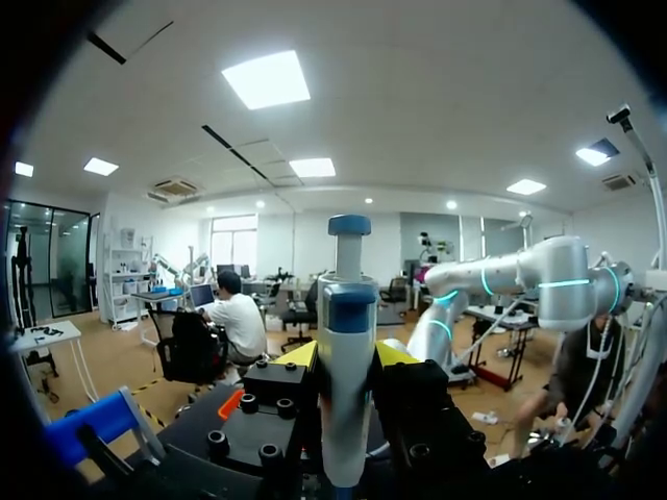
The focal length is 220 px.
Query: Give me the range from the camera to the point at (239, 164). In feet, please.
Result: About 8.9 feet
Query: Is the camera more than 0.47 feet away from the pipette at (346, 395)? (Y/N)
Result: N
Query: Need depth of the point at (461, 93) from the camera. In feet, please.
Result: About 4.1 feet
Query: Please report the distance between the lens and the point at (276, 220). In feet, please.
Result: About 17.6 feet
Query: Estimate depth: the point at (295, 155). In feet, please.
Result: About 8.7 feet
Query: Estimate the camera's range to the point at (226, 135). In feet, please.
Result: About 6.3 feet
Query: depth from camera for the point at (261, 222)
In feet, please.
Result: About 17.6 feet
